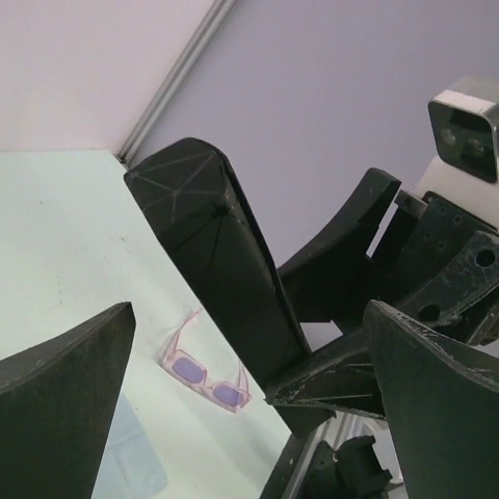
What's the camera depth reading for the black oblong faceted case, in inches? No need to be exact.
Answer: 5 in
What would the black oblong faceted case measure tip to tip, in inches? No need to be exact.
Answer: 4 in
